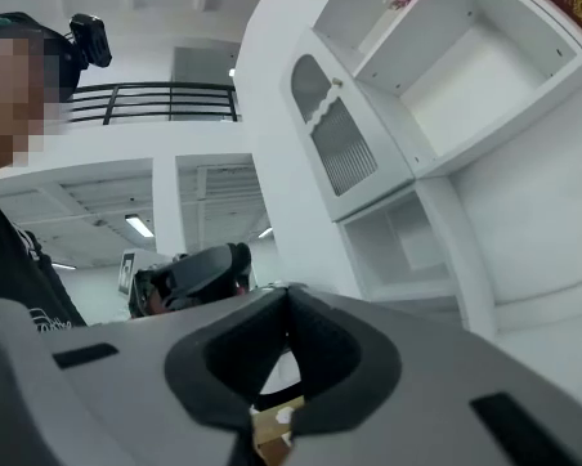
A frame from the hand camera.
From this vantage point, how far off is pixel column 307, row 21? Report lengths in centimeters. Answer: 71.2
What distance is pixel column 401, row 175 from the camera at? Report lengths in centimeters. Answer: 36.8
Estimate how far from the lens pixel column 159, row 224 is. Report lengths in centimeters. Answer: 138.6
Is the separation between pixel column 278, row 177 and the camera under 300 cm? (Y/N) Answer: Y
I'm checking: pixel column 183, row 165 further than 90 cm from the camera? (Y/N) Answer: Y
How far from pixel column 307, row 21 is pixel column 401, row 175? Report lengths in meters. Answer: 1.151
